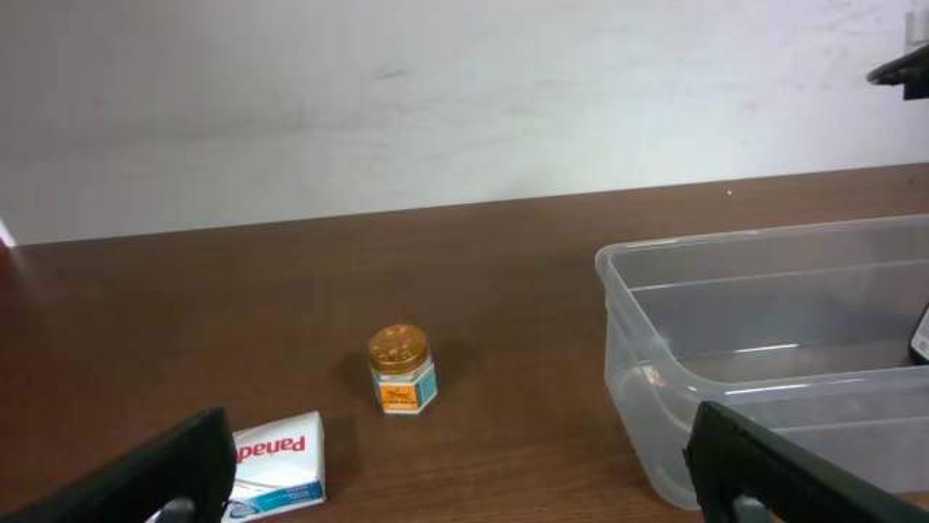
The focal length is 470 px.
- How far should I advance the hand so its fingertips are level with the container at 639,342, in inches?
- 5 inches.
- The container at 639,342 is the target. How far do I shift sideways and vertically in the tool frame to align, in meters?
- Right by 0.08 meters, then down by 0.06 meters.
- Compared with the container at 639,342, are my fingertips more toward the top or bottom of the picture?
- Bottom.
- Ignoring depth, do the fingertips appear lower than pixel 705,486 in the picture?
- No.
